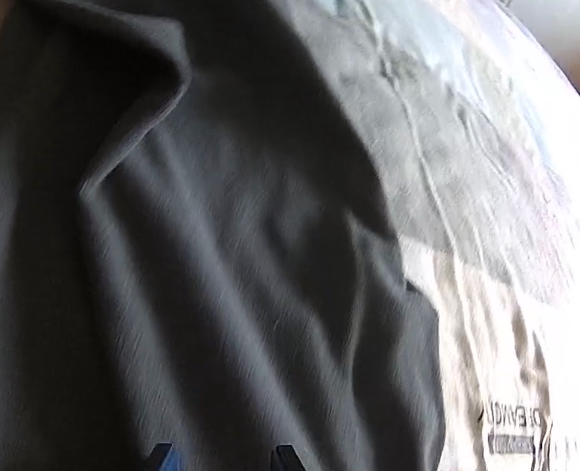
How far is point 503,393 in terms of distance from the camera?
1.295 ft

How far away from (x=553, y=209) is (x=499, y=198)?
19.6 centimetres

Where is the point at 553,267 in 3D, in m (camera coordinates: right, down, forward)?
(0.309, 0.026, 0.596)

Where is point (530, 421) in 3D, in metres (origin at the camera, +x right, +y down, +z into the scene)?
(0.205, 0.146, 0.412)

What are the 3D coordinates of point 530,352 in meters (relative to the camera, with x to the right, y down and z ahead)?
(0.220, 0.097, 0.459)

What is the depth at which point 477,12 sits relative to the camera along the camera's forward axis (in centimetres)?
97.9

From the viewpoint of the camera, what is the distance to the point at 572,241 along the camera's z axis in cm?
70.2

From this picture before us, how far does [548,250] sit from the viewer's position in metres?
0.605

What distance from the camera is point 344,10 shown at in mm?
518

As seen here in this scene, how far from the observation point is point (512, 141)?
27.22 inches

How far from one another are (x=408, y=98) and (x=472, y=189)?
0.105 m

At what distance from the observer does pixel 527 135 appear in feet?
2.533

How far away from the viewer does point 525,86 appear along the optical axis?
0.936 m

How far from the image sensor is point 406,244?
378 millimetres

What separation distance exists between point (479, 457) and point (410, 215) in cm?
17.9
